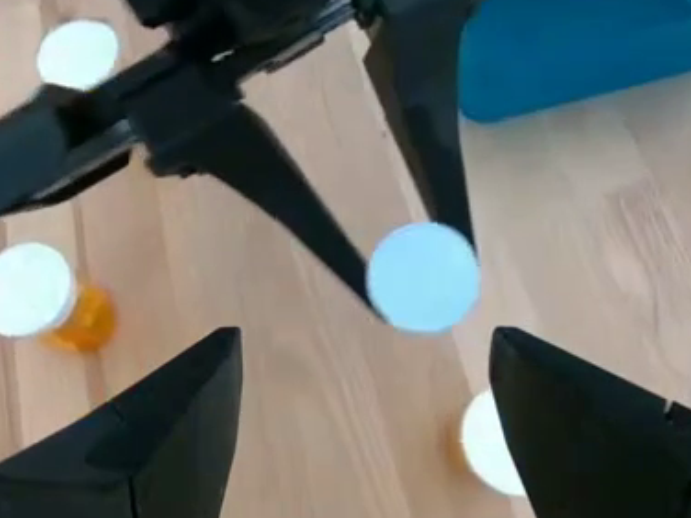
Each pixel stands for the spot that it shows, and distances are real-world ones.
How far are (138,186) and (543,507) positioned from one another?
1.032 feet

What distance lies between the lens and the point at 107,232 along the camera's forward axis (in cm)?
34.2

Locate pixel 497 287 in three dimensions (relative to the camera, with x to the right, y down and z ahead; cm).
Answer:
(8.1, 1.5, 32.8)

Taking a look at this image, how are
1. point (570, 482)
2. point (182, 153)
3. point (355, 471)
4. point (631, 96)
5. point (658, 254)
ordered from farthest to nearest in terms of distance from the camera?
point (631, 96)
point (658, 254)
point (355, 471)
point (182, 153)
point (570, 482)

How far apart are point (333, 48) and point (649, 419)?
1.143 feet

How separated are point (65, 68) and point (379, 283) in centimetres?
24.7

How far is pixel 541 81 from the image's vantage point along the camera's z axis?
12.78 inches

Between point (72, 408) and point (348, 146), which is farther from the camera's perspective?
point (348, 146)

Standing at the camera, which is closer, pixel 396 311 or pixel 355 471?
pixel 396 311

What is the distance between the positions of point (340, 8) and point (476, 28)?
0.847 feet

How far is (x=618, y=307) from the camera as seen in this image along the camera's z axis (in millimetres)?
323

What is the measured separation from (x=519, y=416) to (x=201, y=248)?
26.8 centimetres

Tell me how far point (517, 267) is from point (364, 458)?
0.429 feet

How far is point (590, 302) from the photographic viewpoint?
1.063ft

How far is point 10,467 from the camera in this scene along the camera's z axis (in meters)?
0.057

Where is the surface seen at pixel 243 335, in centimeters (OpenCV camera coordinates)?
(-5.6, 4.1, 32.1)

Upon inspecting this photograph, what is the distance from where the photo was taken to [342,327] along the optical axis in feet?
1.056

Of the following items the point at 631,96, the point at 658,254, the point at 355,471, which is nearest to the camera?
the point at 355,471

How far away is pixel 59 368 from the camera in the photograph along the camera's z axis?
31.6 cm

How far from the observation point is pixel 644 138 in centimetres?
35.6

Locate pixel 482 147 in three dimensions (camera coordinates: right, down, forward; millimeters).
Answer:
(80, -66, 356)

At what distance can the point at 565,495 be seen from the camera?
84 millimetres

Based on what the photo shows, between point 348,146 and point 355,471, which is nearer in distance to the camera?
point 355,471
